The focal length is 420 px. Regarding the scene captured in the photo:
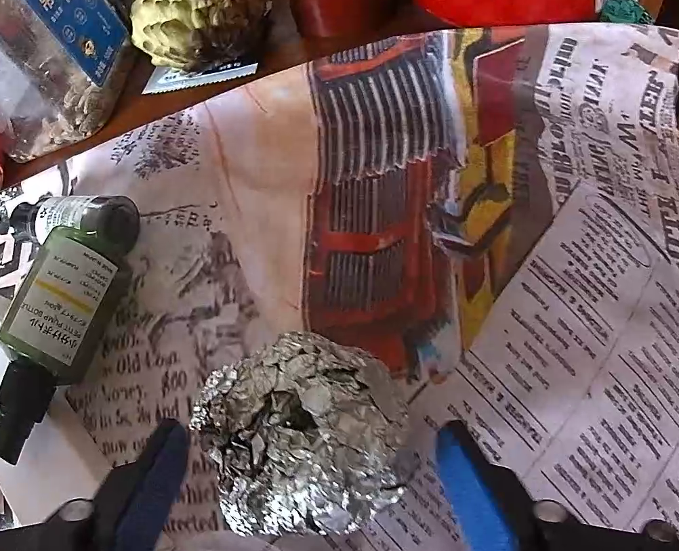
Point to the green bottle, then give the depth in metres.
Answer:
(67, 295), 0.124 metres

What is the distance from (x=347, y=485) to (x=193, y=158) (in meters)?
0.156

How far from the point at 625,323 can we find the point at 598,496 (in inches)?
2.45

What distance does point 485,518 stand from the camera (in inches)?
2.92

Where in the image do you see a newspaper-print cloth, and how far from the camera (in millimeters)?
(625, 308), 130 millimeters

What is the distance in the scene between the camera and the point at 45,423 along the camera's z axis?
0.123 meters

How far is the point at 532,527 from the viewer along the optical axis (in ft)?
0.215

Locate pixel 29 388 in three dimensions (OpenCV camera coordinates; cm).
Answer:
(-11.1, 3.8, 11.5)

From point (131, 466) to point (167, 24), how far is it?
0.187 meters

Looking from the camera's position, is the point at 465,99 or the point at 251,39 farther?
the point at 251,39

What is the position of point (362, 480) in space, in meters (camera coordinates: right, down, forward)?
(0.006, 0.046, 0.087)

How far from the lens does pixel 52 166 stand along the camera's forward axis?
19.2 centimetres

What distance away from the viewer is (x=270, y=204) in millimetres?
166

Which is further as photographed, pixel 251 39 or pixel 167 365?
pixel 251 39

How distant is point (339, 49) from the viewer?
0.652 feet

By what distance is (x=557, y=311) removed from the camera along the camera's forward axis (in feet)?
0.439

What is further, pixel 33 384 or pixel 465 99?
pixel 465 99

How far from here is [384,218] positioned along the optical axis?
0.156 meters

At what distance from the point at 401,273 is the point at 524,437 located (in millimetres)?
71
